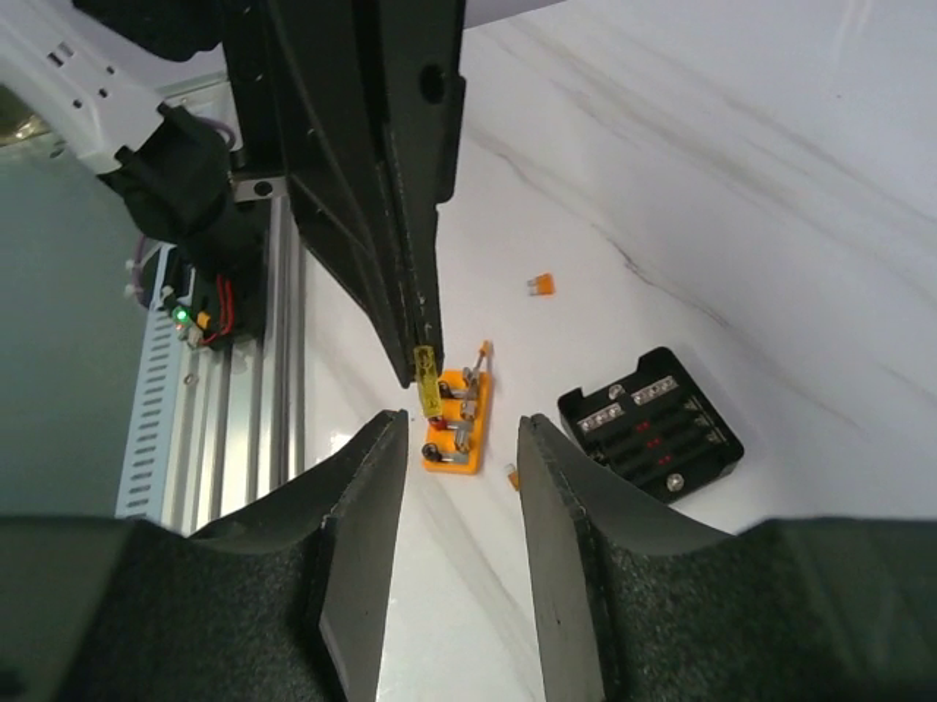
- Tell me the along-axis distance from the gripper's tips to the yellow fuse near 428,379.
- 0.021 meters
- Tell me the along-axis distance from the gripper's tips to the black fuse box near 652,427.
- 0.118 meters
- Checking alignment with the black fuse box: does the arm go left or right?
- Right
